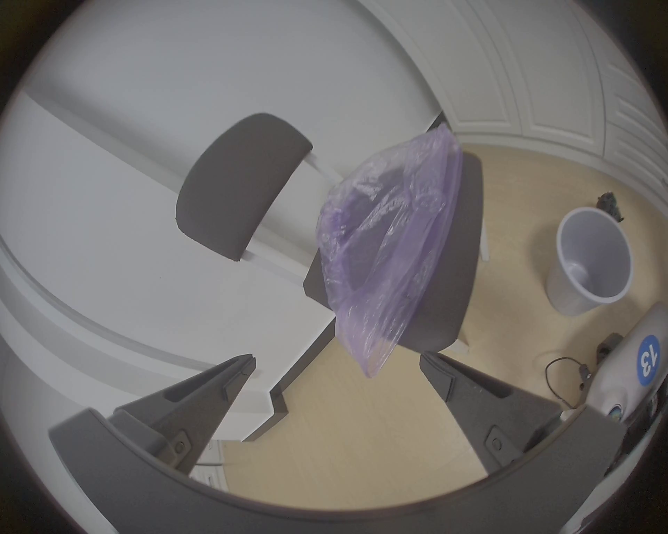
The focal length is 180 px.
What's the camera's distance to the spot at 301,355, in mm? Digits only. 856
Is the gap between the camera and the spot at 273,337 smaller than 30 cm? No
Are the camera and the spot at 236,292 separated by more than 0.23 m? Yes
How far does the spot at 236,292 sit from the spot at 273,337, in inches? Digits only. 10.9
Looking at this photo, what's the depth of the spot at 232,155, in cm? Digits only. 34.0
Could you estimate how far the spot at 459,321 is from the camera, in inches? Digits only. 7.6
